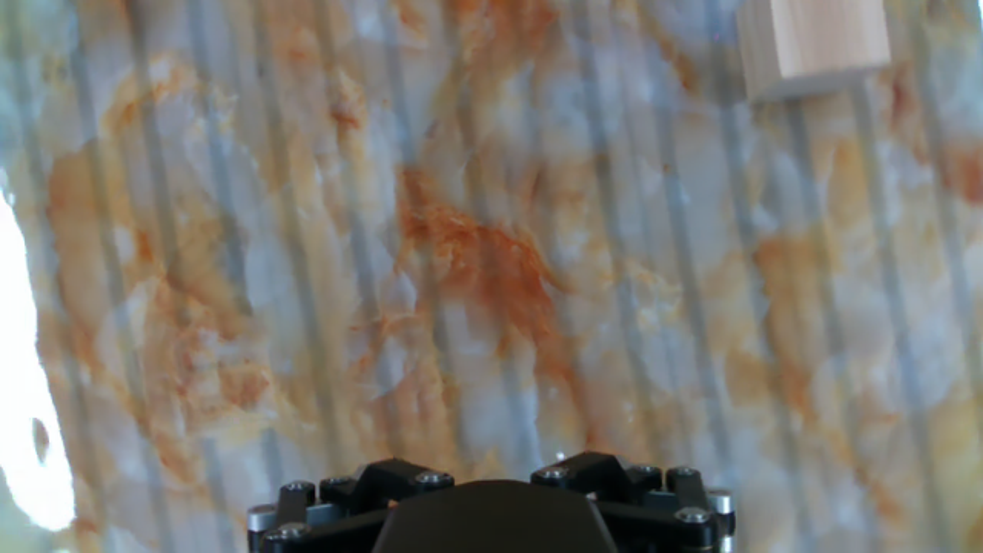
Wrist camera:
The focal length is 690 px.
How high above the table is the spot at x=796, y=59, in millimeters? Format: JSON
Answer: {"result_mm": 59}
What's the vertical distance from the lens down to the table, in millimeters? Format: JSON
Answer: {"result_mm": 438}
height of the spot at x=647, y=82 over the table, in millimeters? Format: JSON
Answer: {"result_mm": 0}
